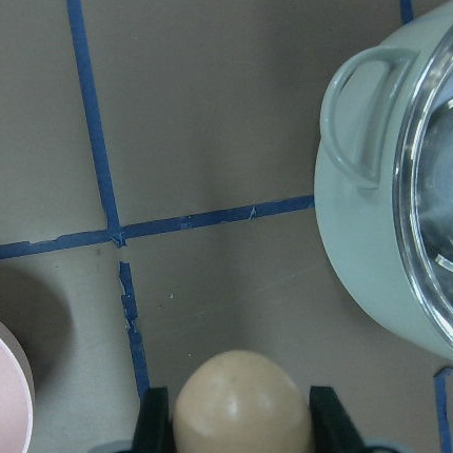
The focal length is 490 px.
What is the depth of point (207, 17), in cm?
35.0
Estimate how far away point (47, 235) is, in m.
0.35
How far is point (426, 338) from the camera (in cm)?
27.8
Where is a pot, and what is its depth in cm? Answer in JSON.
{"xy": [430, 267], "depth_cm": 25.5}
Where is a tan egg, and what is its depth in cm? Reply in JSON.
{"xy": [242, 425], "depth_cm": 13.6}
